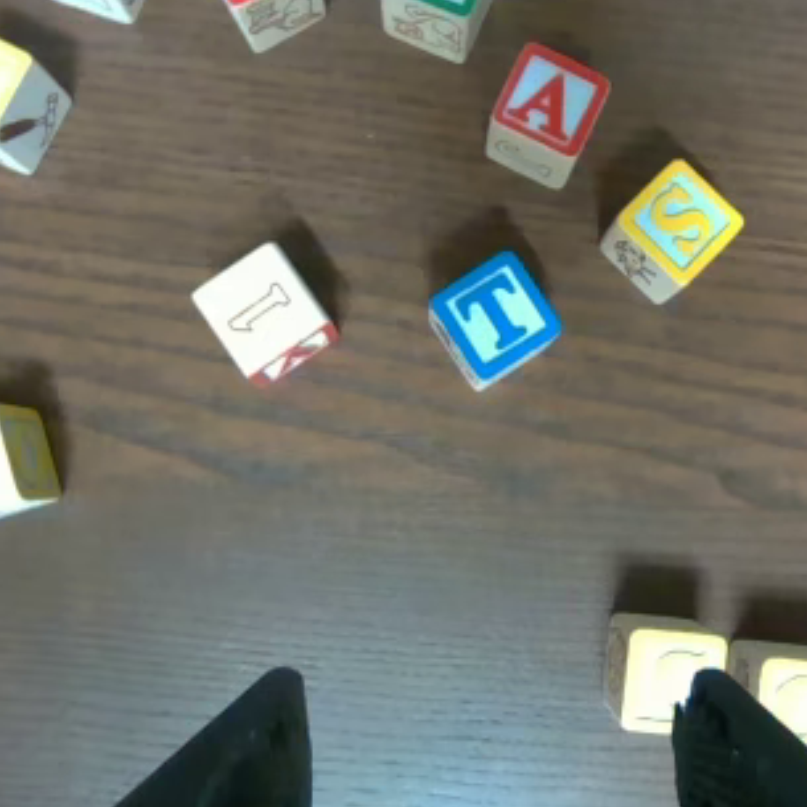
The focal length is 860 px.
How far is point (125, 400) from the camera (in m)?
0.279
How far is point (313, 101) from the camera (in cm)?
29.0
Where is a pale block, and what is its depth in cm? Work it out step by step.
Position in the image: (660, 649)
Opposite edges: (658, 734), (670, 621)
Apparent size = sqrt((670 - 658)^2 + (734 - 621)^2) = 114 px
Physical size ≈ 3.3 cm
Depth = focal length * physical size / apparent size = 860 * 3.3 / 114 = 24.9 cm
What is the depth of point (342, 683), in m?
0.277
